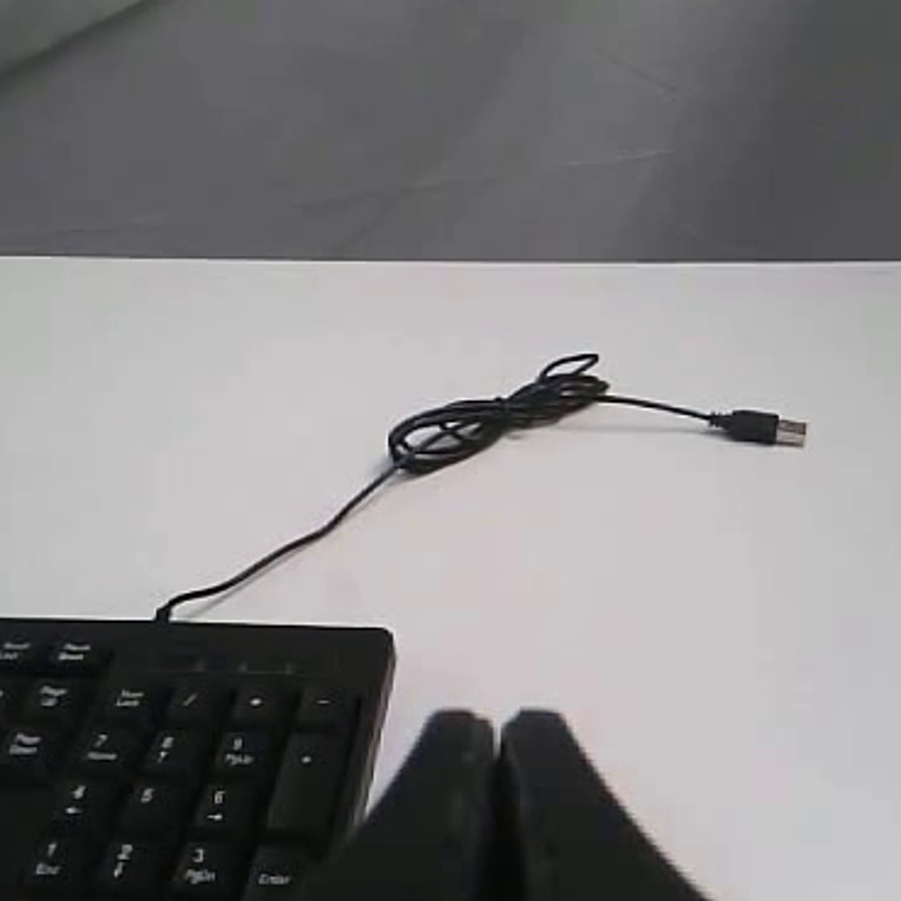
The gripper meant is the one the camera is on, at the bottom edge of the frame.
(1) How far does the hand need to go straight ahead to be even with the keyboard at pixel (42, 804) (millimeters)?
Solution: Approx. 161 mm
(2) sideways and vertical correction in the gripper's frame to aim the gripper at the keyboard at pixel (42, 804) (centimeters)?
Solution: Left: 11.0 cm, then down: 10.0 cm
